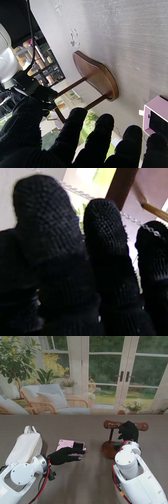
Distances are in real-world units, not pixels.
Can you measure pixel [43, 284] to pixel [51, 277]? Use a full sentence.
The direct distance between pixel [43, 284] and pixel [51, 277] works out to 4 mm.

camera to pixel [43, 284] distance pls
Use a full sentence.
Along the camera's viewing axis, pixel [43, 284] is 76 mm out.

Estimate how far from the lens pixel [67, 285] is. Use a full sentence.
From the lens, pixel [67, 285] is about 74 mm away.

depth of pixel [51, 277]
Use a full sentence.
The camera sees pixel [51, 277] at a depth of 74 mm.

